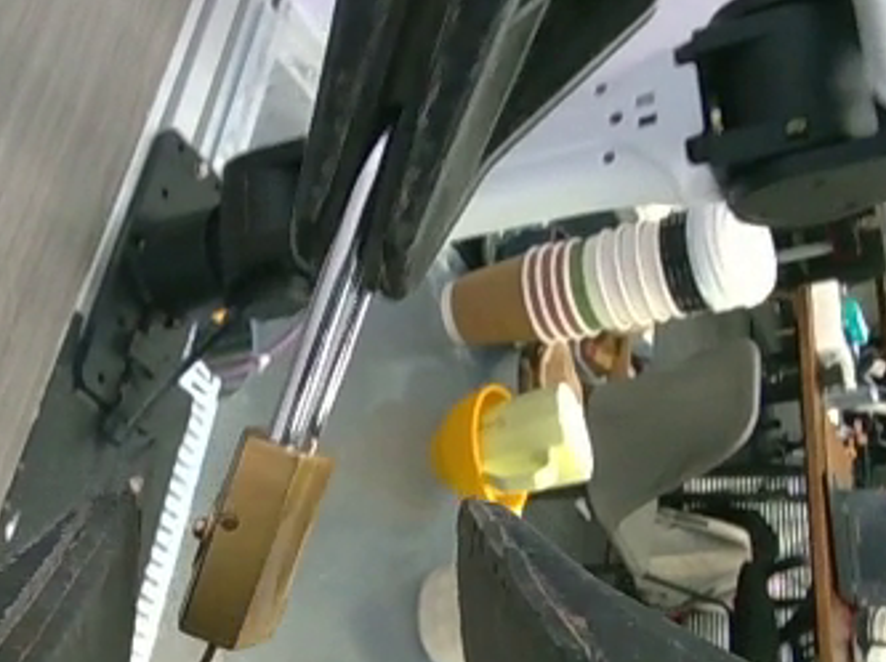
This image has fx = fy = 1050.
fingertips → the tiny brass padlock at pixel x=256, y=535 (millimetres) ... 27
